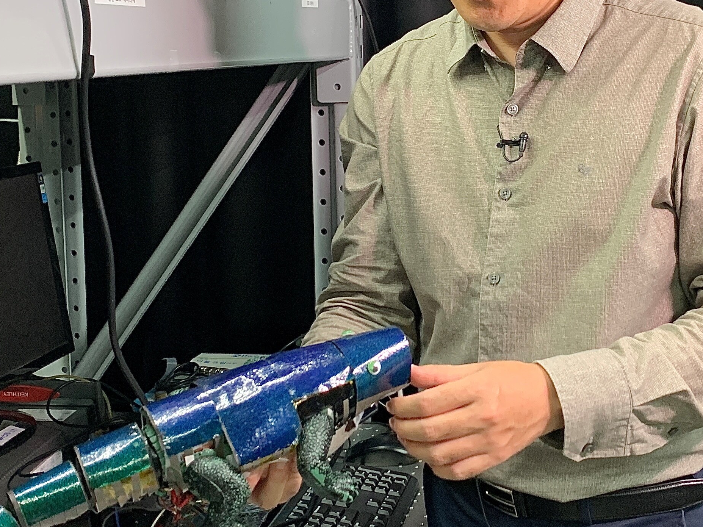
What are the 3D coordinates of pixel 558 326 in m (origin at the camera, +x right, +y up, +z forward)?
(0.24, -0.07, 1.22)

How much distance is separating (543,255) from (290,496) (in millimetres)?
396

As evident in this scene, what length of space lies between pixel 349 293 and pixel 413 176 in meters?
0.20

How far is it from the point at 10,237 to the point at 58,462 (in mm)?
528

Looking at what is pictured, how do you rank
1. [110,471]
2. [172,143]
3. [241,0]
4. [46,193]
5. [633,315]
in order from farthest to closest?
[172,143] > [46,193] > [241,0] > [633,315] > [110,471]

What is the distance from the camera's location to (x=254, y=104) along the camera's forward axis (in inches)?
83.6

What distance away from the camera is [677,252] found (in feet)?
3.96

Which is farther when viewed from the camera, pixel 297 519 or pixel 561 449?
pixel 297 519

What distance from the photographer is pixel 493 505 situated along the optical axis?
1307 millimetres

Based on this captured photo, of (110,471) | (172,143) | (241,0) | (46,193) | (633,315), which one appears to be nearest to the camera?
(110,471)

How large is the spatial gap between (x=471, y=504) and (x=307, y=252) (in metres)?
1.13

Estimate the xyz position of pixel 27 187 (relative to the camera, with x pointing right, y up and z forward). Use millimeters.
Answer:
(-508, 120, 1691)

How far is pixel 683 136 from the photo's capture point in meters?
1.16

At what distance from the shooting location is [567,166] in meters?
1.22

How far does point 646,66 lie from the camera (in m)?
1.20

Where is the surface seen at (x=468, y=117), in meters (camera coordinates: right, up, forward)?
(0.15, 0.18, 1.32)

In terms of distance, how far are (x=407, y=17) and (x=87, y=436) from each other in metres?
1.13

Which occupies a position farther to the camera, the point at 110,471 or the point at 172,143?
the point at 172,143

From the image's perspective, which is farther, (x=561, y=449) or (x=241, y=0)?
(x=241, y=0)

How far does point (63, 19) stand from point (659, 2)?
27.6 inches

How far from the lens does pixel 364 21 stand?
2.00m

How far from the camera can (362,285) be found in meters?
1.42

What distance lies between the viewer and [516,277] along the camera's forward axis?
1.24 m
